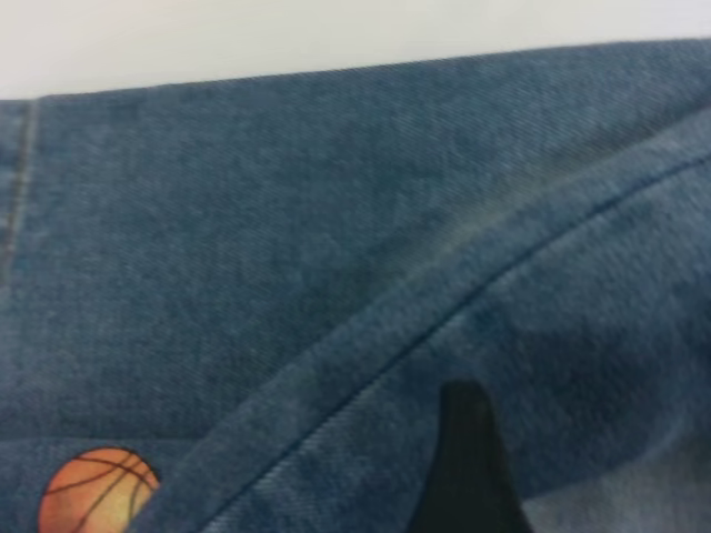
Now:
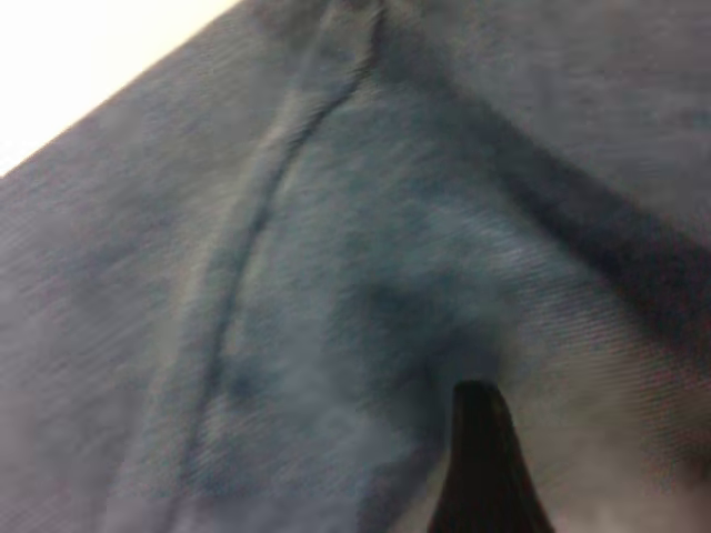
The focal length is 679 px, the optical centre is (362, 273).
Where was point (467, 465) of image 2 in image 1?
on the gripper
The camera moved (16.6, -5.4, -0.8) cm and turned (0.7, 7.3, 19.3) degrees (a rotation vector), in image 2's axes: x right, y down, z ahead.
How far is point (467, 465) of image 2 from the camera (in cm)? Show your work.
In image 1: it moves with the camera, so can't triangulate
Estimated depth ≈ 9.6 cm
